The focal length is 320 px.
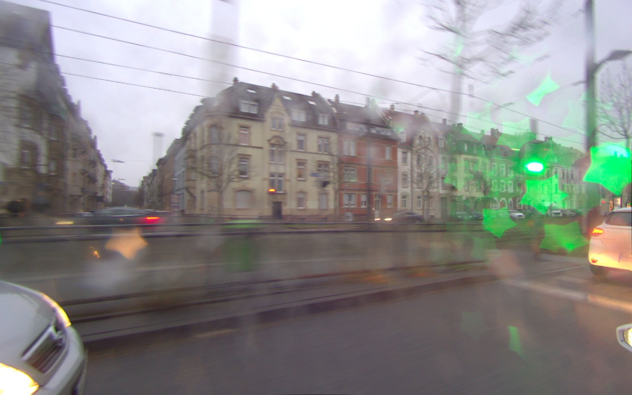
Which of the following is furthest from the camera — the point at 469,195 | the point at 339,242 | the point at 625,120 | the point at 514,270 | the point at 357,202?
the point at 469,195

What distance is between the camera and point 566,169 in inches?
3095

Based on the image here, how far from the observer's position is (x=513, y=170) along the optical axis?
9315 mm

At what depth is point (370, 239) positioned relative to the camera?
5.82m

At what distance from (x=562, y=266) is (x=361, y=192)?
132 ft

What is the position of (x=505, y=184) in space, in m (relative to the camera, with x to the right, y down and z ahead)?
(37.65, -3.00, 65.29)

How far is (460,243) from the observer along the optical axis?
24.9 ft

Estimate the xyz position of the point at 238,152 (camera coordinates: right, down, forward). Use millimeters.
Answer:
(-9266, -5256, 37501)

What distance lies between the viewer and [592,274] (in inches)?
248

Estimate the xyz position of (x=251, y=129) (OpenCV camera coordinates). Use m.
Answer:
(-7.88, -8.03, 38.39)

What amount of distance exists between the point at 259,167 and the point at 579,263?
3484 centimetres

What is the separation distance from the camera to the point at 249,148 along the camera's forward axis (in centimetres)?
3814

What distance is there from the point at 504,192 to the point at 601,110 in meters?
55.9

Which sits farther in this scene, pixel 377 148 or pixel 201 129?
pixel 377 148

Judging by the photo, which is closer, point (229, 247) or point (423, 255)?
point (229, 247)

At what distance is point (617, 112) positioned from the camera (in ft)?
46.3

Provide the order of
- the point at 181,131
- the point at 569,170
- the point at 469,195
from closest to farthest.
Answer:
the point at 181,131, the point at 469,195, the point at 569,170

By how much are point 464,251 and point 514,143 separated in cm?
396

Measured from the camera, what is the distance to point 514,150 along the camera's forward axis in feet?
30.6

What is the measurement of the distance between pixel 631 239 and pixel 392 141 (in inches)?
1790

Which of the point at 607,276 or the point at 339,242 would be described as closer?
the point at 339,242

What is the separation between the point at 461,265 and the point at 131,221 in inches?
547

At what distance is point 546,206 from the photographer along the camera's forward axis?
5347 centimetres
